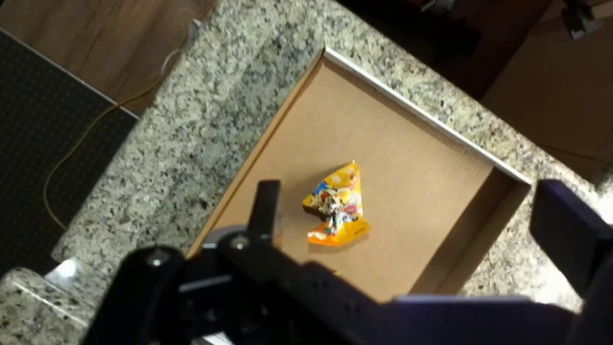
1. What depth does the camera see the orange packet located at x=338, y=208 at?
23.1 in from the camera.
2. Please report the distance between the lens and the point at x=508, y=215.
The depth is 23.9 in.
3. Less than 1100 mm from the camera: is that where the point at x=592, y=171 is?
Yes
